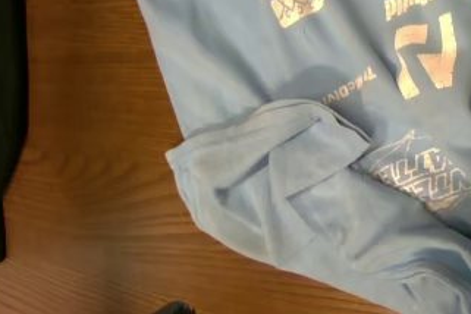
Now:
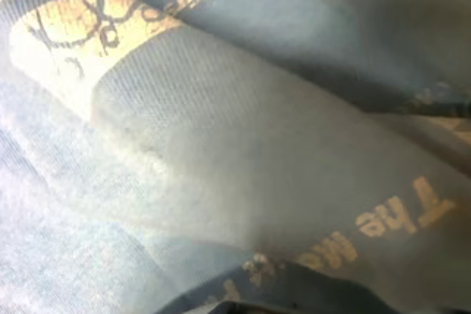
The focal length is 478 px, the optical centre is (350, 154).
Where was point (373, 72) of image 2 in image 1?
out of view
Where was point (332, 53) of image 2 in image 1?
out of view
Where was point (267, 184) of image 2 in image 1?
out of view
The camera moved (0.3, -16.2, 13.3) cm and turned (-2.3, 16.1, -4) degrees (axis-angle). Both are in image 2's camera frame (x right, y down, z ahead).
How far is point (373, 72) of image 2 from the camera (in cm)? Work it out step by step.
Match in image 1: out of view, so can't triangulate
Depth ≈ 9.6 cm
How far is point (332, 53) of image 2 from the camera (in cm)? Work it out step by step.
Match in image 1: out of view, so can't triangulate
Depth ≈ 9.7 cm
